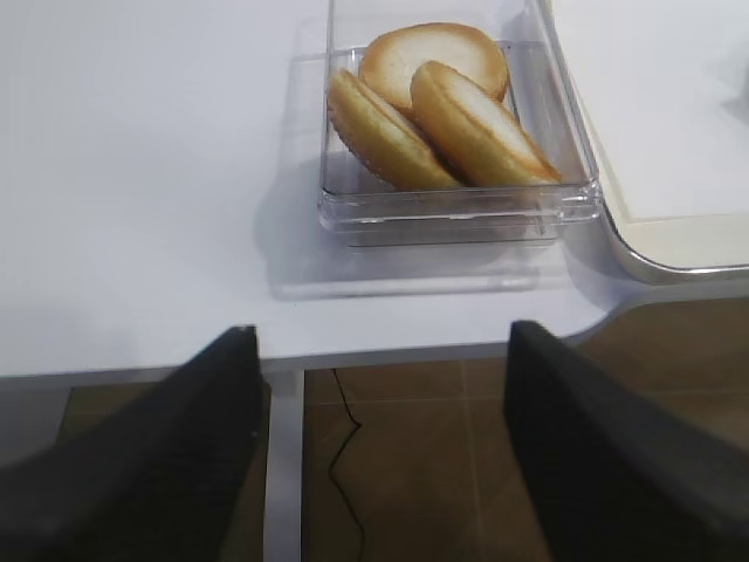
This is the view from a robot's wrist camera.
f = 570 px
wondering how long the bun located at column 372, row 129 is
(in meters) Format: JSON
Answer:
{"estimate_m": 0.072}
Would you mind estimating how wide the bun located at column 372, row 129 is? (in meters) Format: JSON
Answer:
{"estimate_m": 0.029}
